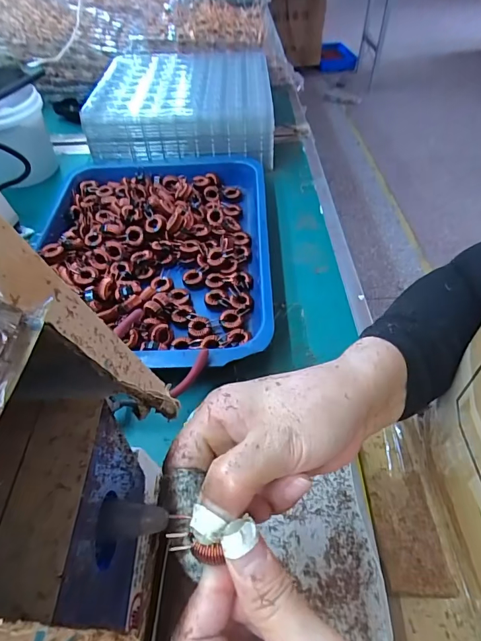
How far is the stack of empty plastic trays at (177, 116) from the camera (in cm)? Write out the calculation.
Edge pixels: (80, 111), (273, 117)
True span ≈ 34.3 cm
Span in pixels = sqrt((273 - 80)^2 + (117 - 111)^2) = 193 px
Focal length ≈ 400 px
Distance = focal length * true span / span in pixels = 400 * 34.3 / 193 = 71.1 cm
